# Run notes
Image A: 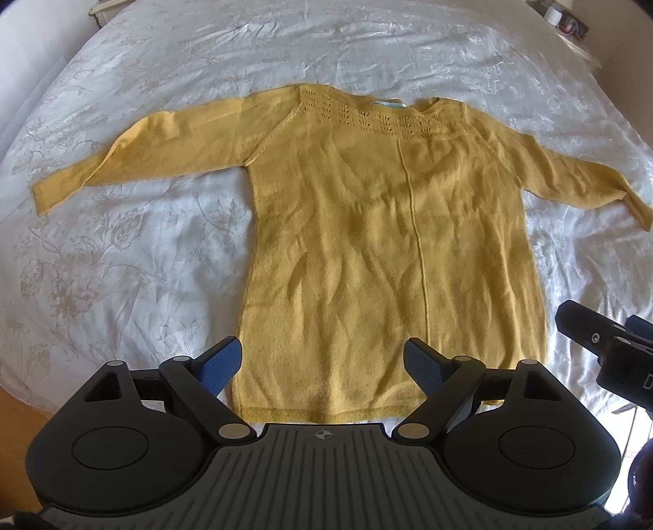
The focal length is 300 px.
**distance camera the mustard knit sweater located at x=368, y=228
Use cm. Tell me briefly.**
Depth: 35.2 centimetres.

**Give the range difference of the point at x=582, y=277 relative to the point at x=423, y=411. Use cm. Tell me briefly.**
Looks like 29.2 centimetres.

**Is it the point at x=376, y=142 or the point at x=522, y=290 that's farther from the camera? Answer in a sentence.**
The point at x=376, y=142 is further.

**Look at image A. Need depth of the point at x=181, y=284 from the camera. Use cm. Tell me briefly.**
Roughly 32.1 centimetres.

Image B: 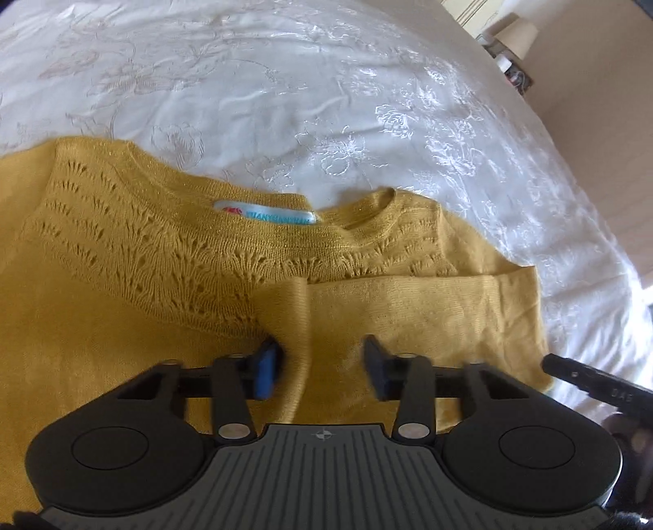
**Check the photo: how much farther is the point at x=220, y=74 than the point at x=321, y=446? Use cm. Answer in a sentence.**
The gap is 15.0 centimetres.

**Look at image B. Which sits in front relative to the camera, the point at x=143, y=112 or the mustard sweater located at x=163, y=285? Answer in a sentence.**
The mustard sweater located at x=163, y=285 is nearer.

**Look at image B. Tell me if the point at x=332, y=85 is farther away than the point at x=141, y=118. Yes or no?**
Yes.

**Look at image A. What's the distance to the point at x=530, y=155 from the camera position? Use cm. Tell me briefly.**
Close to 42.8 centimetres.

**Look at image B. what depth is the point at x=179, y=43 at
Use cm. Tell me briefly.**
Depth: 20.5 centimetres.

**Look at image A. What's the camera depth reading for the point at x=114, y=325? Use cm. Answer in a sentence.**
The depth is 28.7 centimetres.

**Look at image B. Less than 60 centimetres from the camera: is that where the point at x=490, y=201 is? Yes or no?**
Yes.

